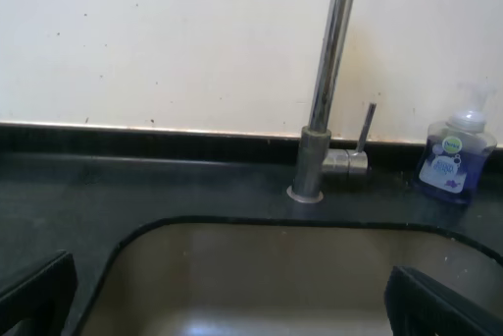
1. In this wrist-cam shot, is the blue soap bottle @ (457,159) on the left or the right side of the fingers?
right
2. Relative to my fingertips, how far to the side is the faucet @ (330,91), in metres? Number only. Positive means right.
0.111
3. how much further forward from the jaw tips to the blue soap bottle @ (457,159)
Give it in metres. Number only.
0.314
4. How much further along its pointing direction must the tool tip go to reach the level of the faucet @ (330,91), in metres? Number only.
0.300
